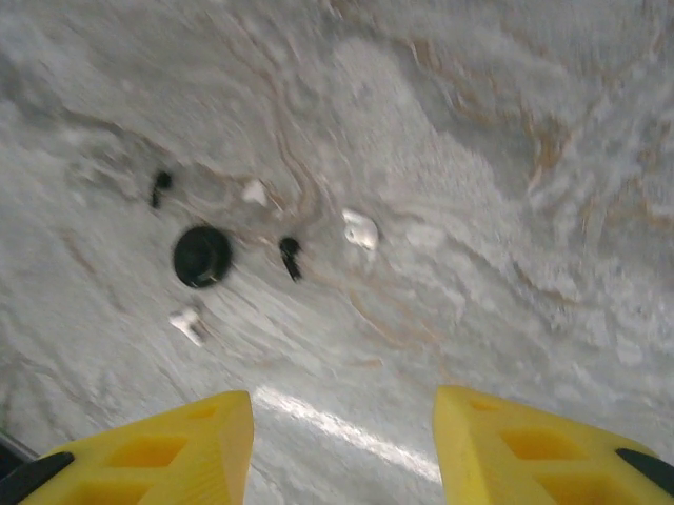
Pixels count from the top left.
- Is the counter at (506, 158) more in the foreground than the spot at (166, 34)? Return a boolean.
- true
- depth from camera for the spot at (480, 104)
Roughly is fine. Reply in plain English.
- The spot at (480, 104) sits about 251 millimeters away.
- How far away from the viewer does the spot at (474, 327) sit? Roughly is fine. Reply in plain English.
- I'd estimate 246 millimeters.
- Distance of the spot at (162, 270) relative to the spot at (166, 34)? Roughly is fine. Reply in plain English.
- It comes to 207 millimeters.
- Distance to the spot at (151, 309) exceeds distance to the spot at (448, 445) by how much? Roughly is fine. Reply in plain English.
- Close to 266 millimeters.
